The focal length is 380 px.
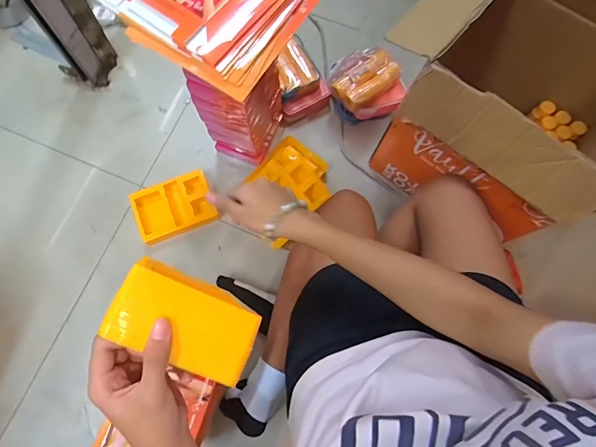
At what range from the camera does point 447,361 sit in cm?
37.8

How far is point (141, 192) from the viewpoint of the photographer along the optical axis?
82.3 centimetres

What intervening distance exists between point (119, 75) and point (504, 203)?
90.0cm

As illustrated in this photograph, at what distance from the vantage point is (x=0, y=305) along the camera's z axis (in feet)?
2.438

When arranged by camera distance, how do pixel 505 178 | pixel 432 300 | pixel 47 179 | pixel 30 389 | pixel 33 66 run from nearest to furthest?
pixel 432 300
pixel 505 178
pixel 30 389
pixel 47 179
pixel 33 66

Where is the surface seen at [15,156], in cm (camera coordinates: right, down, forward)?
(-66.1, -15.6, 84.1)

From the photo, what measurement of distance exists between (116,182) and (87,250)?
165 millimetres

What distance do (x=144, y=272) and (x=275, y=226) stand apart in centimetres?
17.2

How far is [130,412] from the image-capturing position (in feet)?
0.918

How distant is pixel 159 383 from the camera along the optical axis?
0.282 meters

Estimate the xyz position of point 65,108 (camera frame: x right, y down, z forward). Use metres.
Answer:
(-0.577, -0.286, 0.898)

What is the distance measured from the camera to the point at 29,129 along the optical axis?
88.1cm

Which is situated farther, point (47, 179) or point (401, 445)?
point (47, 179)

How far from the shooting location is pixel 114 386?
281 millimetres

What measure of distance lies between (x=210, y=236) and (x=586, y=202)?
2.130ft

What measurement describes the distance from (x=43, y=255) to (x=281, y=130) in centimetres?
59.2

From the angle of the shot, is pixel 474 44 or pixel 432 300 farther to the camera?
pixel 474 44

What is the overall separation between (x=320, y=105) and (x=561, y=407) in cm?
80.7

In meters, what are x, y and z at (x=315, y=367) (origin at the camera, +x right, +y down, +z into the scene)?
(0.019, 0.174, 0.467)

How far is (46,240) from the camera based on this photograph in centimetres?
77.9

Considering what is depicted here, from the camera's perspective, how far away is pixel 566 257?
34.74 inches

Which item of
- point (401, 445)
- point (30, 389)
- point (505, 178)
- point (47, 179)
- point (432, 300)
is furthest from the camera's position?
point (47, 179)
